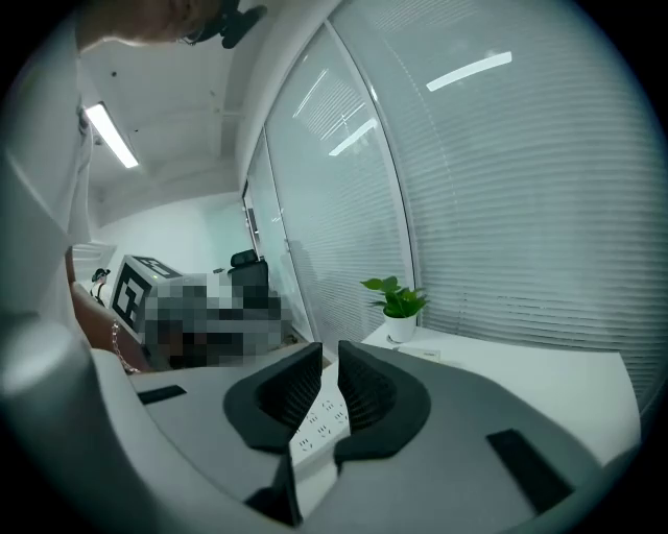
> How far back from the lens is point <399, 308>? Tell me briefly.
The camera is 0.44 m from point <399, 308>.
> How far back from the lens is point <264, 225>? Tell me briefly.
The camera is 1.85 m from point <264, 225>.
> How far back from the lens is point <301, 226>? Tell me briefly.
The camera is 1.12 m from point <301, 226>.
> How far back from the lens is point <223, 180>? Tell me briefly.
The camera is 2.58 m from point <223, 180>.
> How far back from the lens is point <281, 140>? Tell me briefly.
The camera is 1.02 m from point <281, 140>.
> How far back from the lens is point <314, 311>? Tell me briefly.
The camera is 1.37 m from point <314, 311>.
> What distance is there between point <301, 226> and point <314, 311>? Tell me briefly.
~0.75 m
